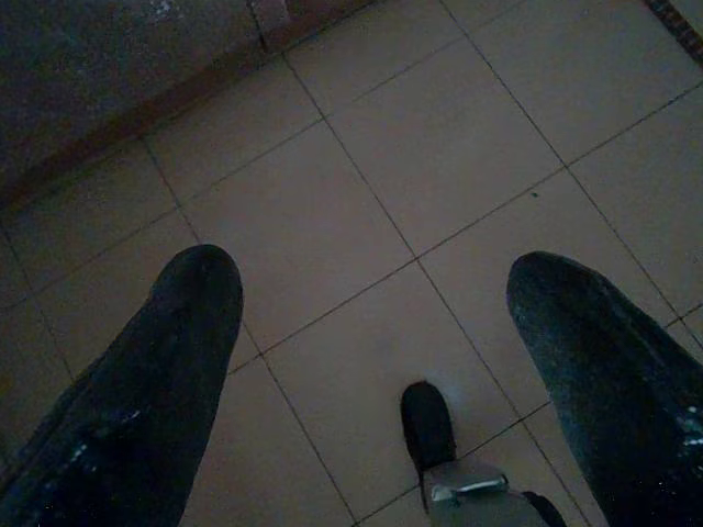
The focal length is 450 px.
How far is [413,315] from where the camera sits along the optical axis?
0.692m

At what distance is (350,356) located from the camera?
690 millimetres

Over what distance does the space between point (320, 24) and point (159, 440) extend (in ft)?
2.740

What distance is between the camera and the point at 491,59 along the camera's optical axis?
0.750 m

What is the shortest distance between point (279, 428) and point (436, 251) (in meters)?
0.364

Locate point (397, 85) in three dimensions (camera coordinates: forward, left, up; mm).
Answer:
(757, -71, 301)

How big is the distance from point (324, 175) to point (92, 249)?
416 millimetres

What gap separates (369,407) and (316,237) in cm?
27.8

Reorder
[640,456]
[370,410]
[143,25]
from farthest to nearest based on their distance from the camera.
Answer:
[370,410] → [143,25] → [640,456]

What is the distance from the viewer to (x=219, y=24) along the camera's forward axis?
0.630m

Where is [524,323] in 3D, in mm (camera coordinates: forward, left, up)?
(96, -36, -13)

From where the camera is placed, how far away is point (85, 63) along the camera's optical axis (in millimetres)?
551

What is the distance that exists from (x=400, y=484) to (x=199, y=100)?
0.707 m

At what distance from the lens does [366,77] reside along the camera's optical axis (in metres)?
0.763

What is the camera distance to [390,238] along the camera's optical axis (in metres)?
0.716

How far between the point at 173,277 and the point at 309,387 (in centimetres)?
63.2

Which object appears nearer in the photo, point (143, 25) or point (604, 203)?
point (143, 25)

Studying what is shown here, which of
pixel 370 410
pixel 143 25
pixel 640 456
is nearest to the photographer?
pixel 640 456

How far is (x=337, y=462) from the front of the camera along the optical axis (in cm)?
66.2

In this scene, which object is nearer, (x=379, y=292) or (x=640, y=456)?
(x=640, y=456)

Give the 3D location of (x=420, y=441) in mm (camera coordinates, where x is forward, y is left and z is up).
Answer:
(623, -90, -250)

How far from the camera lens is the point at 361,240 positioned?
28.36 inches
